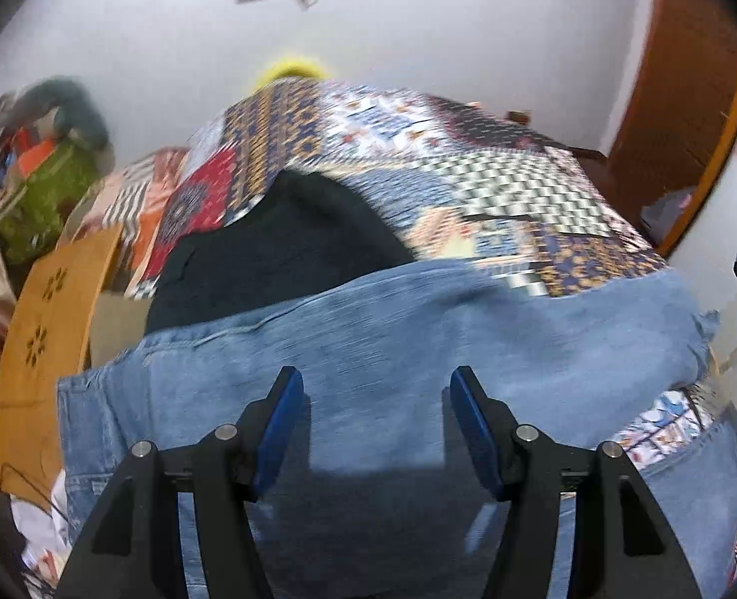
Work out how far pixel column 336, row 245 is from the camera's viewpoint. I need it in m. Its depth is about 0.205 m.
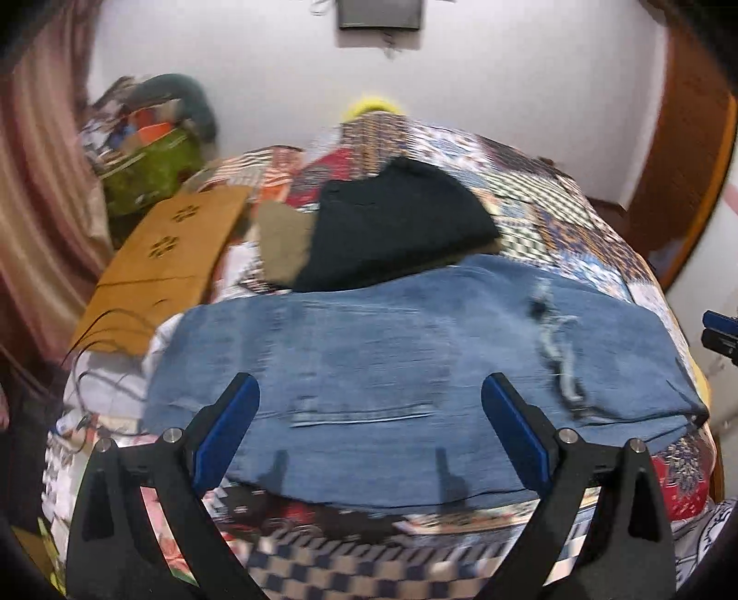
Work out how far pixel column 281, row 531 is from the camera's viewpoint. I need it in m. Its depth is about 0.141 m.
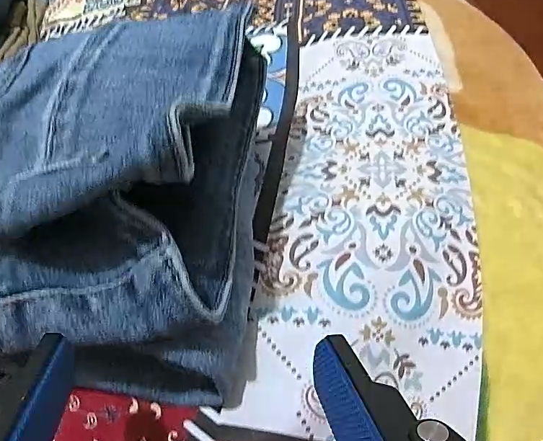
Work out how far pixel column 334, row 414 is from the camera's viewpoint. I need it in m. Its depth is about 0.098 m.
